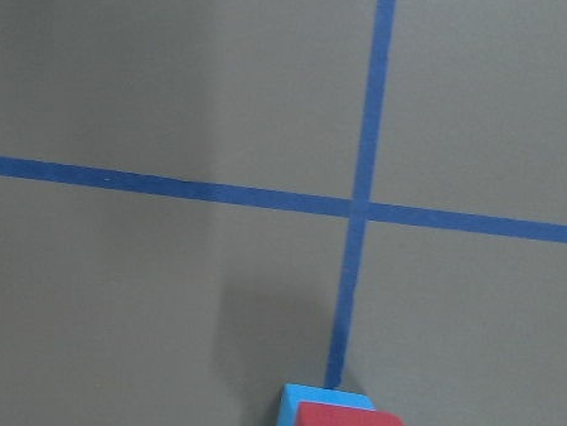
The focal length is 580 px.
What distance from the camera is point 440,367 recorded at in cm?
33.4

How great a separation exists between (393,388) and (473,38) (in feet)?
0.65

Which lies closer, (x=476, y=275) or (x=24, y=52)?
(x=24, y=52)

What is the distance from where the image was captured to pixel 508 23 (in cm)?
31.9

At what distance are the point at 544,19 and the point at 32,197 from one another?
0.953 feet

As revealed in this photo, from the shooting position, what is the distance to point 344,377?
0.33 meters

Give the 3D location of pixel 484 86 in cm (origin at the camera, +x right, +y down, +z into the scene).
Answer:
(10.9, -6.8, 32.1)

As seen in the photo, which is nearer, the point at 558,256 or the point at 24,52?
the point at 24,52

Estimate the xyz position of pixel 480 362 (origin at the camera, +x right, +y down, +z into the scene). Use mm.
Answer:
(114, 86, 336)

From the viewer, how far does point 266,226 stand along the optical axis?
320 mm

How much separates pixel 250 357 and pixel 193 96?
0.15m

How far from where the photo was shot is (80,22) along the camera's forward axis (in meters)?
0.30

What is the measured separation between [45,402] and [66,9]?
0.21 meters

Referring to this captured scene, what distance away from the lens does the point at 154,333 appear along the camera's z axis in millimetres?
321

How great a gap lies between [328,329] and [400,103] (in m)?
0.13

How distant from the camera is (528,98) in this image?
323mm

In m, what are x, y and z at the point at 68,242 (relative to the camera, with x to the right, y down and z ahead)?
(-0.116, 0.016, 0.314)

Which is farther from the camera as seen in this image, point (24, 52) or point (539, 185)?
point (539, 185)

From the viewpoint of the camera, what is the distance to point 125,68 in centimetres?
30.8

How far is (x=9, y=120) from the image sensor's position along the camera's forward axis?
1.004 feet

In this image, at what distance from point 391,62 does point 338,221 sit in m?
0.09
